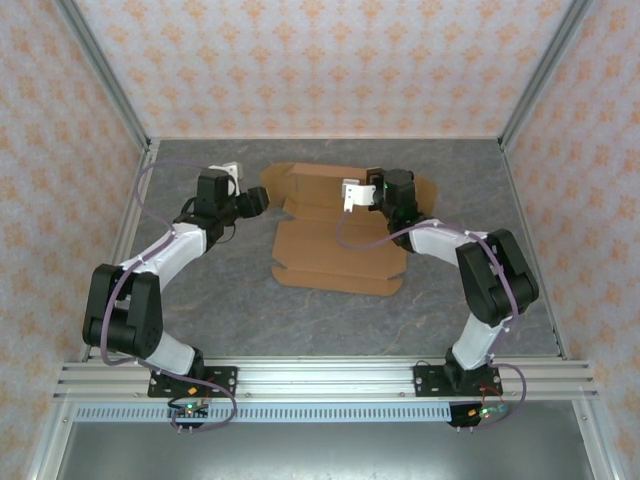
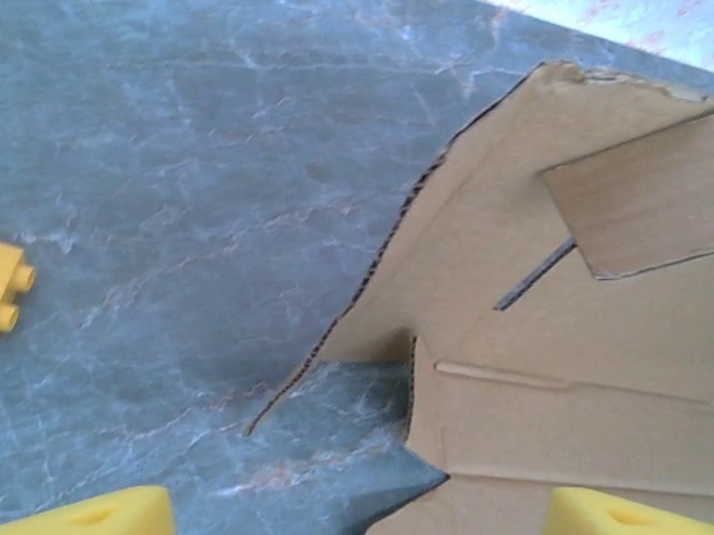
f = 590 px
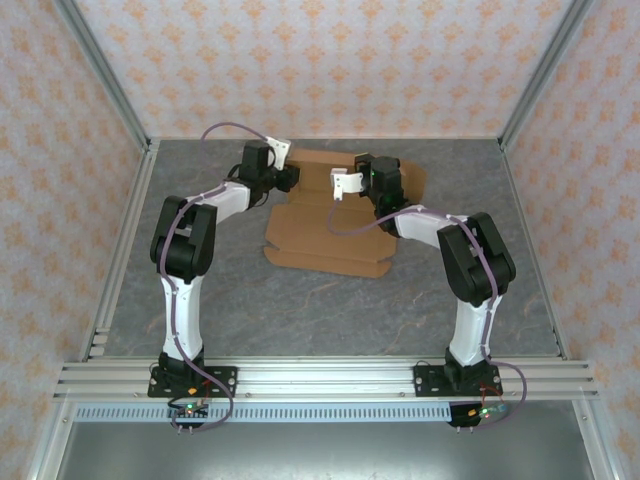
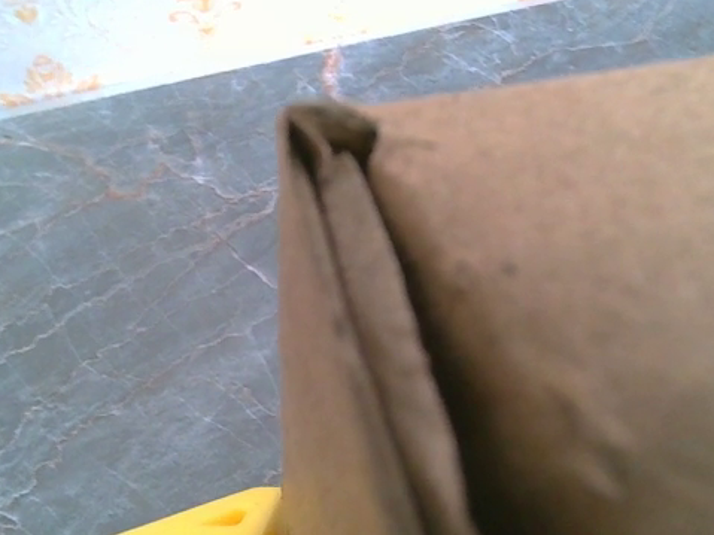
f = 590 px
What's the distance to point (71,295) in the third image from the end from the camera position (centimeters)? Approximately 22.2 cm.
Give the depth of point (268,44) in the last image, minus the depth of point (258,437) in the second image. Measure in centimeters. 5.6 cm.
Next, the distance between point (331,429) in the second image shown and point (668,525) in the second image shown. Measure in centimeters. Approximately 17.5 cm.
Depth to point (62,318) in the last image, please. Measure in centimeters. Approximately 18.5 cm.
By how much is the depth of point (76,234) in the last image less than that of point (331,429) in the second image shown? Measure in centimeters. 3.6 cm.
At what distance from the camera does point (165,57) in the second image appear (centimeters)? Approximately 28.8 cm.
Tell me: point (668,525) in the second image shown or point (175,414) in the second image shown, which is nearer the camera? Point (668,525) in the second image shown.
